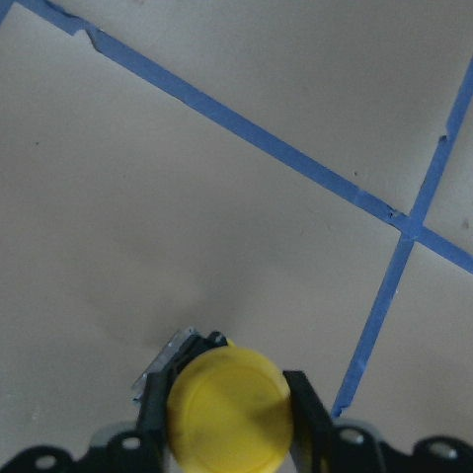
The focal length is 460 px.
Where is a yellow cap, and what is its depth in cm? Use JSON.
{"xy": [230, 418], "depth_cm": 13.5}
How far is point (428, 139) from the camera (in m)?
0.271
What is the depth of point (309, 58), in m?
0.254
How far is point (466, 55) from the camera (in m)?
0.280
